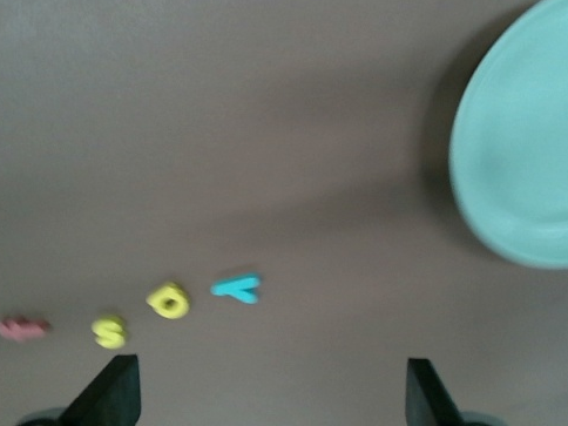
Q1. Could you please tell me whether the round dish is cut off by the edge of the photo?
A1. Yes, the round dish is cut off by the edge of the photo.

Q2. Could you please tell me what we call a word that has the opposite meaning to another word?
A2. A word with the opposite meaning to another is called an antonym.

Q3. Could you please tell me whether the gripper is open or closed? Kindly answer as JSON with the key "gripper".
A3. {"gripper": "open"}

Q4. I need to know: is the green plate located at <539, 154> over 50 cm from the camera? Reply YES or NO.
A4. NO

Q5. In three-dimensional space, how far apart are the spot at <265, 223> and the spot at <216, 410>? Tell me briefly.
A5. About 18.6 cm, straight-line.

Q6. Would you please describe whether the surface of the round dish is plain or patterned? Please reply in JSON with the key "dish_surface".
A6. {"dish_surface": "plain"}

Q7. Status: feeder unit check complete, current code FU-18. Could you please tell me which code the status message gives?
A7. The code is FU-18.

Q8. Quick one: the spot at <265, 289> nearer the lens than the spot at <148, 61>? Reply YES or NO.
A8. NO

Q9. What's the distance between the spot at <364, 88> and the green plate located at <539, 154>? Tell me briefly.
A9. Roughly 13.9 cm in a straight line.

